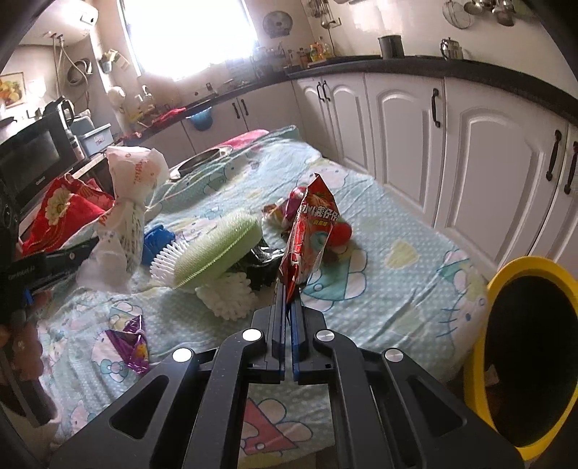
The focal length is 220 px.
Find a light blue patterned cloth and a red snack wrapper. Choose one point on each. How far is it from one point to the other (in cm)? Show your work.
Light blue patterned cloth: pixel (400, 287), depth ≈ 16.8 cm
Red snack wrapper: pixel (318, 214), depth ≈ 14.4 cm
Gap across the image ≈ 9.6 cm
Depth gap = 16.8 - 14.4 = 2.4 cm
Total distance = sqrt(gap across the image^2 + depth gap^2) = sqrt(9.6^2 + 2.4^2) = 9.9 cm
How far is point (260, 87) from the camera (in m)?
1.305
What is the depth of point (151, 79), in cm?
133.8
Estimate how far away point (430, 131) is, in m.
0.561
